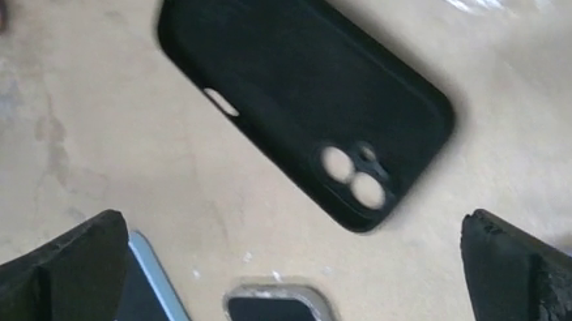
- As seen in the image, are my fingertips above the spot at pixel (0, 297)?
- yes
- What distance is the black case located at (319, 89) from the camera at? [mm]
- 242 mm
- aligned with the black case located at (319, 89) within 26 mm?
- no
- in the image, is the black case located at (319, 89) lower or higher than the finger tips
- higher
